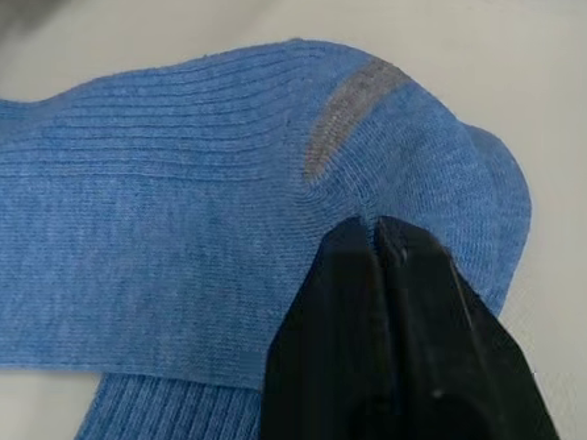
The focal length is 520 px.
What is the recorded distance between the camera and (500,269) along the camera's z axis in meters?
0.101

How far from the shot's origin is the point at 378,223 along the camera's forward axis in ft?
0.296

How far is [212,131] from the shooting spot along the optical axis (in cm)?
11.8

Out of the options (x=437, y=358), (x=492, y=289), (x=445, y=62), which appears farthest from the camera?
(x=445, y=62)

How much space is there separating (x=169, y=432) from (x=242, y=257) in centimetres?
3.5

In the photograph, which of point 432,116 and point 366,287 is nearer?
point 366,287

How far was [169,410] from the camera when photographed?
101 mm

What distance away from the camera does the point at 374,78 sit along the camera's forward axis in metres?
0.109

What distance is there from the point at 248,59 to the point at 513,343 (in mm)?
86

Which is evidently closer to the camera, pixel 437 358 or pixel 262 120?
pixel 437 358

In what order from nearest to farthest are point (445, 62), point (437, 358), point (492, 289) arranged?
1. point (437, 358)
2. point (492, 289)
3. point (445, 62)

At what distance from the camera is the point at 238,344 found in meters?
0.101

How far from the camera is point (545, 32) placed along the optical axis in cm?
15.0

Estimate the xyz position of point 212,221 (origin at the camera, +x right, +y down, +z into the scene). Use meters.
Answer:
(-0.018, 0.000, 0.116)

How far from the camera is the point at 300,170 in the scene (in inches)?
4.23

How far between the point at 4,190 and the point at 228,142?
0.173 ft

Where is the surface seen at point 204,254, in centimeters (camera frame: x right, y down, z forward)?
(-1.9, 0.7, 11.4)

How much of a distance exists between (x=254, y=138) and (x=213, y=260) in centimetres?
2.8

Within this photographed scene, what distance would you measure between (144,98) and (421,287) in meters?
0.084

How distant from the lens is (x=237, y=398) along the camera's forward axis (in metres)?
0.097

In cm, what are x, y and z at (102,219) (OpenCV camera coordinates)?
(-4.3, 0.0, 11.9)

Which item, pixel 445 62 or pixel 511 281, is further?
pixel 445 62

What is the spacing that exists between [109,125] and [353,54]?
5.8cm
